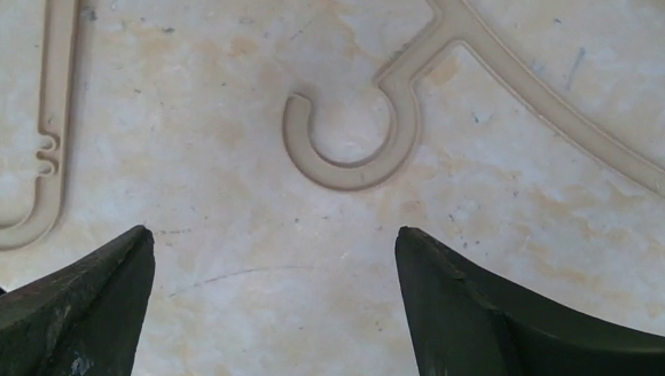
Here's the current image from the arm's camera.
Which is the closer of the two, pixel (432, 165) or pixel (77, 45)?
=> Pixel (77, 45) is in front.
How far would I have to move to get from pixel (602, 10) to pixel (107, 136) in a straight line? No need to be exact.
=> Approximately 0.29 m.
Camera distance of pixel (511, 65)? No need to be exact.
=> That's 0.29 m.
